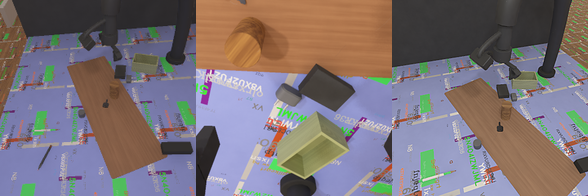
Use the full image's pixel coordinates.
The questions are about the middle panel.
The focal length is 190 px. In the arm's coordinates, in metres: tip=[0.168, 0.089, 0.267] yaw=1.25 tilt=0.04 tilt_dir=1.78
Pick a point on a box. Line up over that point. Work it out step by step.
Box: pixel (325, 88)
Going straight down, the gripper lands at: (288, 35)
Offset right in the image ~ 0.059 m
Offset up in the image ~ -0.075 m
Image right, in the arm's axes = (cos(yaw), sin(yaw)) = (cos(1.25), sin(1.25)) = (0.315, 0.949)
Image up, in the arm's axes = (-sin(yaw), cos(yaw)) = (-0.949, 0.315)
Move = offset right * image right + offset up * image up = 0.059 * (0.315, 0.949) + (-0.075) * (-0.949, 0.315) = (0.090, 0.032) m
New position = tip + move = (0.168, 0.089) + (0.090, 0.032) = (0.258, 0.121) m
Length of the move = sqrt(0.090**2 + 0.032**2) = 0.096 m
Already lined up (within 0.02 m)? 0.096 >= 0.02, so no
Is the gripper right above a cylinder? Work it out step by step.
Cylinder: pixel (245, 43)
Going straight down, the gripper lands at: (288, 35)
Offset right in the image ~ -0.048 m
Offset up in the image ~ 0.014 m, ignoring height (the point only appears below the landing spot because of the viewpoint)
Image right, in the arm's axes = (cos(yaw), sin(yaw)) = (cos(1.25), sin(1.25)) = (0.315, 0.949)
Image up, in the arm's axes = (-sin(yaw), cos(yaw)) = (-0.949, 0.315)
Move = offset right * image right + offset up * image up = -0.048 * (0.315, 0.949) + 0.014 * (-0.949, 0.315) = (-0.028, -0.041) m
New position = tip + move = (0.168, 0.089) + (-0.028, -0.041) = (0.140, 0.048) m
Length of the move = sqrt((-0.028)**2 + (-0.041)**2) = 0.050 m
Lined up (within 0.02 m)? 0.050 >= 0.02, so no
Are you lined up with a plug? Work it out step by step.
Plug: pixel (288, 96)
Going straight down, the gripper lands at: (288, 35)
Offset right in the image ~ 0.001 m
Offset up in the image ~ -0.088 m
Image right, in the arm's axes = (cos(yaw), sin(yaw)) = (cos(1.25), sin(1.25)) = (0.315, 0.949)
Image up, in the arm's axes = (-sin(yaw), cos(yaw)) = (-0.949, 0.315)
Move = offset right * image right + offset up * image up = 0.001 * (0.315, 0.949) + (-0.088) * (-0.949, 0.315) = (0.084, -0.027) m
New position = tip + move = (0.168, 0.089) + (0.084, -0.027) = (0.252, 0.062) m
Length of the move = sqrt(0.084**2 + (-0.027)**2) = 0.088 m
Lined up (within 0.02 m)? 0.088 >= 0.02, so no
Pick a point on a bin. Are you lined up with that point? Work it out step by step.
Bin: pixel (313, 151)
Going straight down, the gripper lands at: (288, 35)
Offset right in the image ~ 0.058 m
Offset up in the image ~ -0.237 m
Image right, in the arm's axes = (cos(yaw), sin(yaw)) = (cos(1.25), sin(1.25)) = (0.315, 0.949)
Image up, in the arm's axes = (-sin(yaw), cos(yaw)) = (-0.949, 0.315)
Move = offset right * image right + offset up * image up = 0.058 * (0.315, 0.949) + (-0.237) * (-0.949, 0.315) = (0.243, -0.020) m
New position = tip + move = (0.168, 0.089) + (0.243, -0.020) = (0.411, 0.069) m
Length of the move = sqrt(0.243**2 + (-0.020)**2) = 0.244 m
Lined up (within 0.02 m)? 0.244 >= 0.02, so no
